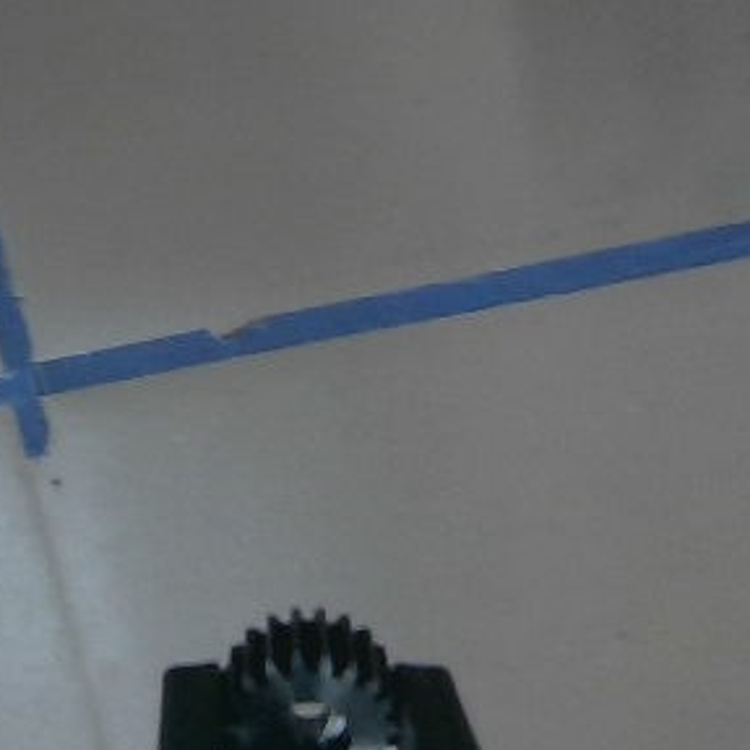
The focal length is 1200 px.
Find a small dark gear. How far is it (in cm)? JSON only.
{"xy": [311, 735], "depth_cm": 14.7}
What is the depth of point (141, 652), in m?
0.341
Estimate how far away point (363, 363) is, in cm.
31.9
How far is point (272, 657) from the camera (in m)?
0.149
